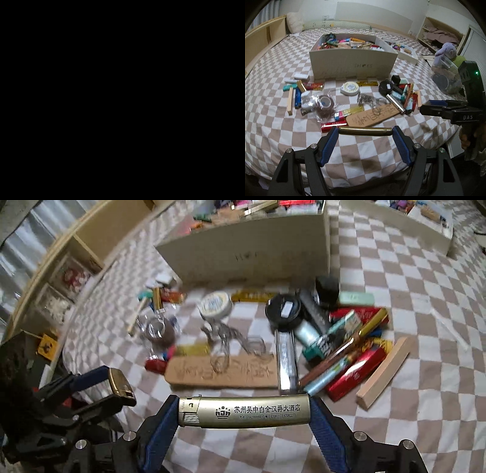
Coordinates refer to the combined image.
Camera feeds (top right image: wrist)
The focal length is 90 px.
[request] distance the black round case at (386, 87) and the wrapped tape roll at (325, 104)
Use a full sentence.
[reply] In the real scene, the black round case at (386, 87) and the wrapped tape roll at (325, 104) are separated by 0.196 m, point to point.
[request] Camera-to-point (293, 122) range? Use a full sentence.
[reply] Point (293, 122) appears at a camera distance of 0.183 m.
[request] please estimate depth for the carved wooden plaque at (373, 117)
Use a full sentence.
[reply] From the lens, the carved wooden plaque at (373, 117) is about 0.235 m away.
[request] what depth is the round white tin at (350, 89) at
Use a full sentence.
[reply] From the viewpoint of this photo, the round white tin at (350, 89) is 0.278 m away.
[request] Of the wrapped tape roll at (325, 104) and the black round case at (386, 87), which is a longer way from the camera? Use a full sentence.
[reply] Between the black round case at (386, 87) and the wrapped tape roll at (325, 104), the one that lies farther from the camera is the black round case.
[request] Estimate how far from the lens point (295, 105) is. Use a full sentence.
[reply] The camera is separated from point (295, 105) by 0.209 m.
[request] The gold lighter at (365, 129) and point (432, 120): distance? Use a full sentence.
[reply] Point (432, 120) lies at a distance from the gold lighter at (365, 129) of about 0.282 m.
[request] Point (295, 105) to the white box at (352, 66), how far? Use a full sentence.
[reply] The 3D distance between point (295, 105) and the white box at (352, 66) comes to 0.225 m.
